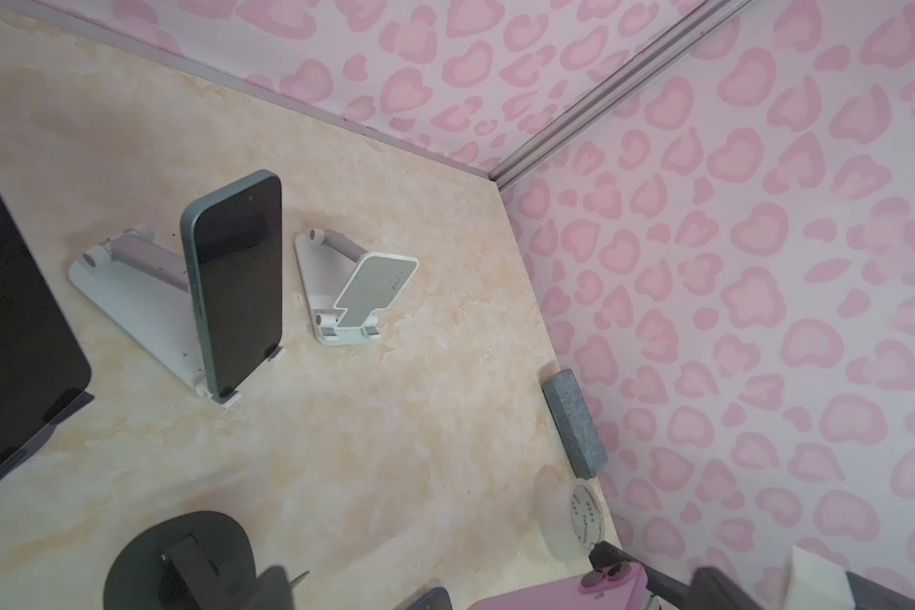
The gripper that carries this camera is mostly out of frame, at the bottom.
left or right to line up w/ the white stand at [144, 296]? Going by the photo, left.
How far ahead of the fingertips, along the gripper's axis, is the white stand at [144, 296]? Around 22.9 centimeters forward.
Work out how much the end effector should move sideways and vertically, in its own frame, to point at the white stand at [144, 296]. The gripper should go 24.9 centimeters left and 2.1 centimeters down.
